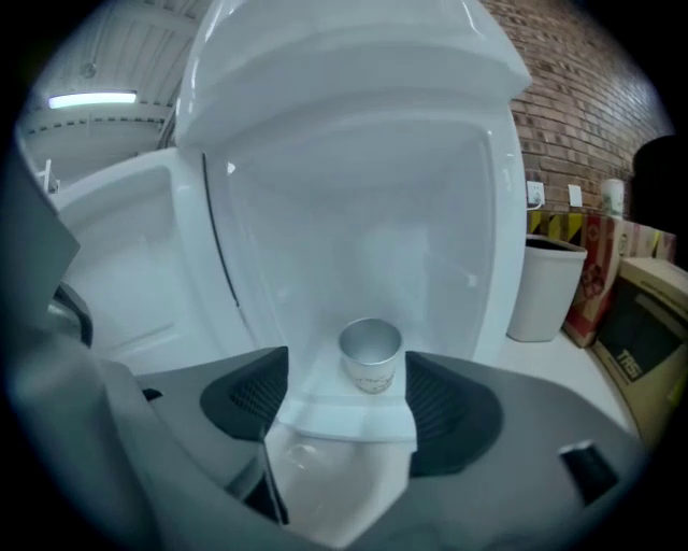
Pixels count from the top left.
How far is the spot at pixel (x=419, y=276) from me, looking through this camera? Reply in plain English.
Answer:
Along the camera's viewing axis, the spot at pixel (x=419, y=276) is 28.1 centimetres out.
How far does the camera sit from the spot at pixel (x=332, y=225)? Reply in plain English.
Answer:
The spot at pixel (x=332, y=225) lies at roughly 29.4 centimetres from the camera.
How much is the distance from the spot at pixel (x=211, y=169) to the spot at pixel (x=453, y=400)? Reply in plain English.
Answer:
The distance of the spot at pixel (x=211, y=169) from the spot at pixel (x=453, y=400) is about 26.5 centimetres.
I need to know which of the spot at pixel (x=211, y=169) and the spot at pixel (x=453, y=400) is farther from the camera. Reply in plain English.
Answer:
Ranking the spot at pixel (x=211, y=169) and the spot at pixel (x=453, y=400) by depth, the farther comes out as the spot at pixel (x=211, y=169).
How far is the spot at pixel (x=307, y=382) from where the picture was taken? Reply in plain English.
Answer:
The range from the camera to the spot at pixel (x=307, y=382) is 20.6 centimetres.
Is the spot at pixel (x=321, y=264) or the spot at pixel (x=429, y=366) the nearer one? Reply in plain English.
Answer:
In this photo, of the spot at pixel (x=321, y=264) and the spot at pixel (x=429, y=366), the one closer to the camera is the spot at pixel (x=429, y=366).
